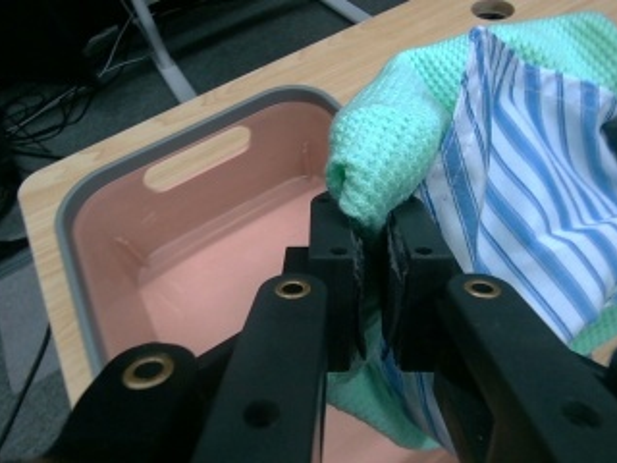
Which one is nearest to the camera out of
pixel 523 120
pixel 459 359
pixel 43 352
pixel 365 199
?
pixel 459 359

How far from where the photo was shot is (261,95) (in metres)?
0.302

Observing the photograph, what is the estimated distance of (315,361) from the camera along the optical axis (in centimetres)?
5.9

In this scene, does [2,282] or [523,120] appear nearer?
[523,120]

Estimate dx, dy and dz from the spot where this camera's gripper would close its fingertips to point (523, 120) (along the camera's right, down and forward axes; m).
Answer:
(0.048, -0.035, 0.011)

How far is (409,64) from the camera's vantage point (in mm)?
115

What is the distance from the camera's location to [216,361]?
7.1cm

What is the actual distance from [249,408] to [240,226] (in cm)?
29.8

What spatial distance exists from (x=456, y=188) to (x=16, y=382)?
1173 millimetres

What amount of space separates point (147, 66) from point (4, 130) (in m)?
0.552

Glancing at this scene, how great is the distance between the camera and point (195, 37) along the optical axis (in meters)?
1.822

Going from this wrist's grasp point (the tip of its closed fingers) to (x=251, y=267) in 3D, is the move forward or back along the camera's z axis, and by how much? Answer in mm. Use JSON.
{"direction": "forward", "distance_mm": 210}

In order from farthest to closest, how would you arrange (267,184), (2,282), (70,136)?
(70,136), (2,282), (267,184)

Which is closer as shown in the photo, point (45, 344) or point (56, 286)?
point (56, 286)

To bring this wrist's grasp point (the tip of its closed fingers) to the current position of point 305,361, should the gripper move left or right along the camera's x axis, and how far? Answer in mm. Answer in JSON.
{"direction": "left", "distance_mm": 17}

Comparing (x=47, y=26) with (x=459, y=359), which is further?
(x=47, y=26)

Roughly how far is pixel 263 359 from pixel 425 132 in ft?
0.209

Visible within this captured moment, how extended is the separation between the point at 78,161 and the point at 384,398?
1.343 ft

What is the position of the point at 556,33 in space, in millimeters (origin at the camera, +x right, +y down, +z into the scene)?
(78, -62, 126)

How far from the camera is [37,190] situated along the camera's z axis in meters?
0.410

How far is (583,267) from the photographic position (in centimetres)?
11.1

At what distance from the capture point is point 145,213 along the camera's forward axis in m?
0.314

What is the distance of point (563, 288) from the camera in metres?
0.111

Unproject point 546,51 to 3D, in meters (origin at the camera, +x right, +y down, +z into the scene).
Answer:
(0.073, -0.055, 0.123)

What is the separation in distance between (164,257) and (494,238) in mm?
277

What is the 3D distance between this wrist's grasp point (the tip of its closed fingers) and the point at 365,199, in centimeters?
2.0

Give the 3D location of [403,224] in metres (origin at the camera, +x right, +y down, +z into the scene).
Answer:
(0.021, -0.001, 0.089)
